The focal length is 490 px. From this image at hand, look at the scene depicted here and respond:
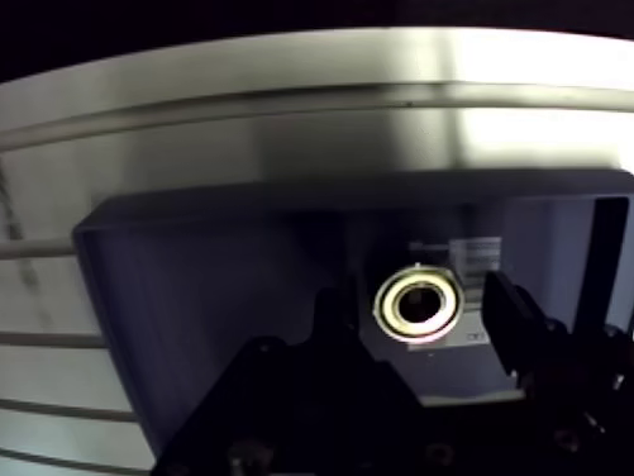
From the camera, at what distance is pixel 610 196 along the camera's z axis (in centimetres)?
14.1

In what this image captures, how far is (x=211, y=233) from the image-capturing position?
0.179 metres

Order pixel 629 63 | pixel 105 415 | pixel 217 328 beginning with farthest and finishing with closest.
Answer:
pixel 105 415 > pixel 217 328 > pixel 629 63

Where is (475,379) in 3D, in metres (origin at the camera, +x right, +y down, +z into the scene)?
(0.071, 0.063, 0.204)

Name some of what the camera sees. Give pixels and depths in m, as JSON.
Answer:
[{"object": "tray", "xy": [182, 266], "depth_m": 0.184}, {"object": "bearing", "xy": [419, 304], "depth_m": 0.178}]

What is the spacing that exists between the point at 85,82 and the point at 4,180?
6.1cm

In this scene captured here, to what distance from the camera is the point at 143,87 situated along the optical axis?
0.528 ft

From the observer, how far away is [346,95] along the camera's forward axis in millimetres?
166

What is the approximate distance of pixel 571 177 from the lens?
0.157 m

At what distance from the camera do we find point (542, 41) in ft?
0.491

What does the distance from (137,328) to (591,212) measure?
189 mm

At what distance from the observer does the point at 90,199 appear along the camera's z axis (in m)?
0.180

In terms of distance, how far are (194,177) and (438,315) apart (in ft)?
0.343

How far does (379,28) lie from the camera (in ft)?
0.497

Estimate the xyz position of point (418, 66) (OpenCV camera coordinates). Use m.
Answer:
(0.034, -0.059, 0.156)

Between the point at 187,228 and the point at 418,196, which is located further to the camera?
the point at 187,228

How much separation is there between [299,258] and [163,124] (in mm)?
71

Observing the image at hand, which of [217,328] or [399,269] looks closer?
[399,269]
